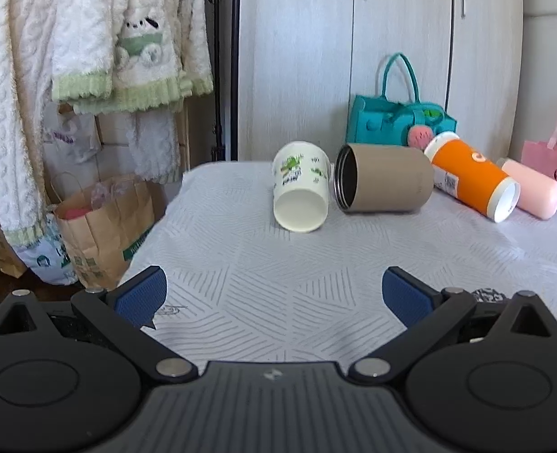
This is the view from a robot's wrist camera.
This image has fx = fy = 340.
Q: What's the distance to the tan cylindrical cup seen at x=384, y=184 from the camera position?
[1] 95.7 cm
[2] 34.2 cm
[3] 67.9 cm
[4] 48.2 cm
A: [2]
Q: What depth would a depth sensor at the camera report for the pink cup seen at x=532, y=190?
[1] 60.8 cm
[2] 37.7 cm
A: [2]
Q: how far apart the grey patterned cloth seen at x=312, y=273 and the teal felt bag seen at x=398, y=119
[1] 280.2 cm
[2] 574.5 cm
[3] 136.7 cm
[4] 66.7 cm
A: [4]
Q: Does the teal felt bag seen at x=398, y=119 or the orange cup seen at x=473, y=180 sit farther from the camera?
[1] the orange cup
[2] the teal felt bag
A: [2]
Q: How far off is point x=246, y=129 from whoever took this picture?
[1] 98.7 cm
[2] 49.1 cm
[3] 198.2 cm
A: [1]
